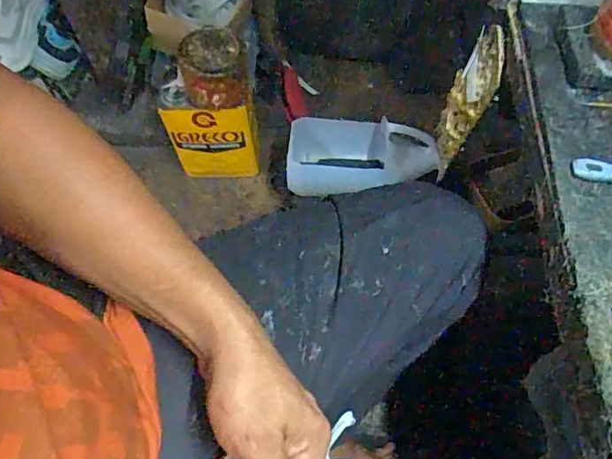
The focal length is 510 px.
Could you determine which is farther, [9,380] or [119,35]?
[119,35]

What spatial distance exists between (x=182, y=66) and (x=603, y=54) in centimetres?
65.8

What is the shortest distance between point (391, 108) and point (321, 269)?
0.865 m

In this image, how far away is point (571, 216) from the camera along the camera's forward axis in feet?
1.239

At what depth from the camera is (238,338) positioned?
0.331m

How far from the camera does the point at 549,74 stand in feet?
1.472

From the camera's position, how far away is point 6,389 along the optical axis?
0.258m

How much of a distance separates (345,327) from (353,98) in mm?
817

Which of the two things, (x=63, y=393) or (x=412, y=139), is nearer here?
(x=63, y=393)

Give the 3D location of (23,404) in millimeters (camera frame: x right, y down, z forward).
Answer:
(-136, 85, 261)

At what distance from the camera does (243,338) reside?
0.331m

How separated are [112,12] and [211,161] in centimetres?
31.8

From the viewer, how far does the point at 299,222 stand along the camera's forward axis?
0.463m

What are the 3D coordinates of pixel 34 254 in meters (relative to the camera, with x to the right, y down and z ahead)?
(-0.186, 0.017, 0.368)

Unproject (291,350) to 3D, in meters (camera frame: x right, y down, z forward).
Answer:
(-0.011, 0.096, 0.413)

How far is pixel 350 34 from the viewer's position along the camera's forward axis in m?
0.981

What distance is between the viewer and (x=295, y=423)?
0.322 meters

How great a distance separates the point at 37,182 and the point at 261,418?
0.208m

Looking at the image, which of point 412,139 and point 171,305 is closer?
point 171,305

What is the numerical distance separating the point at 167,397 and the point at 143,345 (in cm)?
4.0

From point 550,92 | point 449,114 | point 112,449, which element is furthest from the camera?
point 449,114

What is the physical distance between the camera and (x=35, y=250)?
14.26 inches

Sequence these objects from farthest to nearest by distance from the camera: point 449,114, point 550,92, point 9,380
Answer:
point 449,114 > point 550,92 > point 9,380
